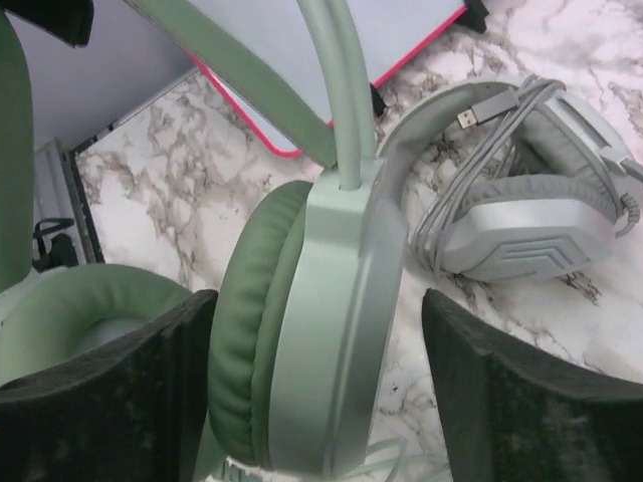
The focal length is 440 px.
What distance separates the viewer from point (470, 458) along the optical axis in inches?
3.76

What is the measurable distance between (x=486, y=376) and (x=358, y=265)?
4.2cm

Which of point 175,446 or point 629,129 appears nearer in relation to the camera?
point 175,446

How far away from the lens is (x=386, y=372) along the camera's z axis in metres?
0.359

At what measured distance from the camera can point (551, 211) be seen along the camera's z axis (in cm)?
27.1

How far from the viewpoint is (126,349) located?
9.2cm

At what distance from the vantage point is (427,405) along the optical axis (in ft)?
1.106

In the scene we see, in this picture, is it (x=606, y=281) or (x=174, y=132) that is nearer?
(x=606, y=281)

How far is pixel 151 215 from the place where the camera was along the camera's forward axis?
0.532 m

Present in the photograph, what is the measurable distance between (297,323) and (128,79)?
66.7 centimetres

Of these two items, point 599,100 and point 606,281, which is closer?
point 606,281

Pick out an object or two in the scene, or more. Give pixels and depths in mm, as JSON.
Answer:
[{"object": "mint-green headset", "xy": [350, 261], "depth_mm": 114}, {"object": "grey-white headset", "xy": [521, 216], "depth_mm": 276}]

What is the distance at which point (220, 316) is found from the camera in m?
0.115

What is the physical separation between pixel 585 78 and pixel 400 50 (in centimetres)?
18.6

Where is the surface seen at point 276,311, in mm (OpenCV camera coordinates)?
(-11, 18, 110)

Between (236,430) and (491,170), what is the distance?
1.194 feet

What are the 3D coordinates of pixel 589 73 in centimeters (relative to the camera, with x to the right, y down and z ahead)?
(26.2, -16.4, 41.4)

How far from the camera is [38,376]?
0.253 ft
